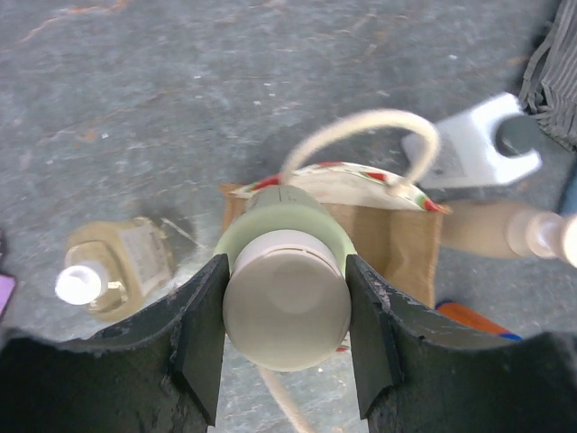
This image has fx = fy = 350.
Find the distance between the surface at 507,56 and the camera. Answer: ~47.3 cm
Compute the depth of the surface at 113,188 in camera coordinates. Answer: ~43.1 cm
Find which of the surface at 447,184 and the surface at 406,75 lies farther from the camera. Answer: the surface at 406,75
